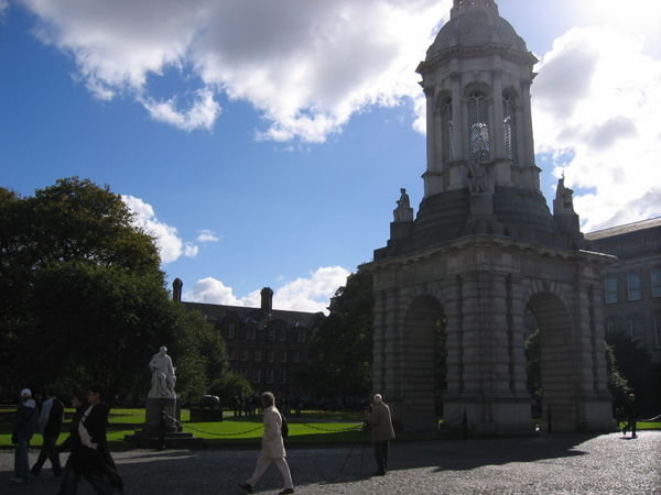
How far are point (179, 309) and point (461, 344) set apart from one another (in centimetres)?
1732

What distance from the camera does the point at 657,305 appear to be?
58.3 metres

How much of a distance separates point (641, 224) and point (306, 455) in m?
54.7

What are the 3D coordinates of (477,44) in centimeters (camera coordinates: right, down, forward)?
(726, -1004, 3362)

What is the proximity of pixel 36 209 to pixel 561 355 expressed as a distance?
105 ft

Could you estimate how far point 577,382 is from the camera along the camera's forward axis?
3059cm

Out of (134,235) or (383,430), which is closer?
(383,430)

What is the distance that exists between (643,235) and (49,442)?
2245 inches

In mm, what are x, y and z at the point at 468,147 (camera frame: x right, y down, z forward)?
(6842, -4934, 33688)

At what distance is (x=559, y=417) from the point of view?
31.1 m

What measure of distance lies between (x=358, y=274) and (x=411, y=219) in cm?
2244

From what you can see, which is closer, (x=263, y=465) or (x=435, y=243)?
(x=263, y=465)

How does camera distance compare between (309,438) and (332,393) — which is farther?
(332,393)

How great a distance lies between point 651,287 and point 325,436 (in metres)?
42.8

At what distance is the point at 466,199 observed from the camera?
31828 mm

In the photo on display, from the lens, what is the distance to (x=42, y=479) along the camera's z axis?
14.4 metres

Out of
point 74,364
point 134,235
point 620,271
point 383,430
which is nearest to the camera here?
point 383,430

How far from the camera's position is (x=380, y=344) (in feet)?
109

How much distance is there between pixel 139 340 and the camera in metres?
36.6

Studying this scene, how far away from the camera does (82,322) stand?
35.3 m

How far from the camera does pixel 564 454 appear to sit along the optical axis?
20094mm

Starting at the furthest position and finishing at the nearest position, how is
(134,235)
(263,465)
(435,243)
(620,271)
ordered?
(620,271)
(134,235)
(435,243)
(263,465)

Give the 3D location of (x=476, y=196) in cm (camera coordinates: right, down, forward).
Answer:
(642, -225, 2992)
